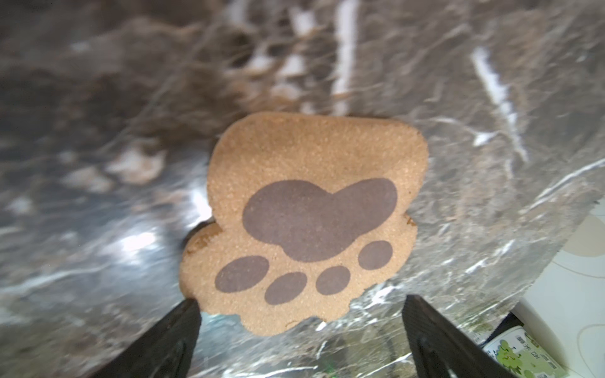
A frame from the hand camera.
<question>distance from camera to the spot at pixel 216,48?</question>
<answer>0.057 meters</answer>
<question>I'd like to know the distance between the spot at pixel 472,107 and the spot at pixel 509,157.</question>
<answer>0.050 meters</answer>
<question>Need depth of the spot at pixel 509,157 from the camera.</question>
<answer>0.116 meters</answer>
